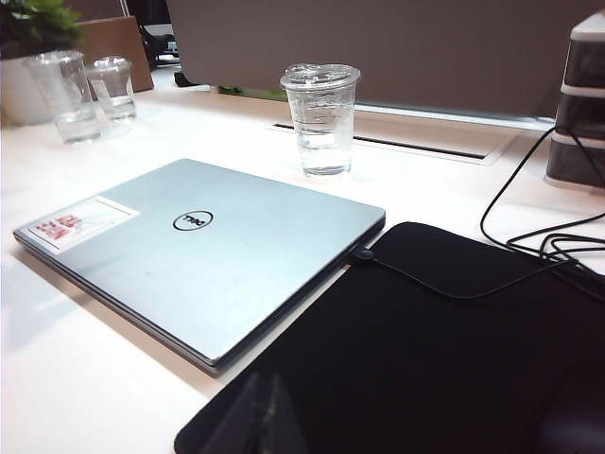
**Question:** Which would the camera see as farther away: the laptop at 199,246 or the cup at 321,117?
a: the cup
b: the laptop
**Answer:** a

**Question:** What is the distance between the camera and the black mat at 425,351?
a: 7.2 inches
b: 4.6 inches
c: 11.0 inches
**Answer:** c

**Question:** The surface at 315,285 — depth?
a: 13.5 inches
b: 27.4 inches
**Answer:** a

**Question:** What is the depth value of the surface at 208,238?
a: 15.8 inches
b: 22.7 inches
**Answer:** a

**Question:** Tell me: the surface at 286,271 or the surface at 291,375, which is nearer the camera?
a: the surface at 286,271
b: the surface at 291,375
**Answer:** b

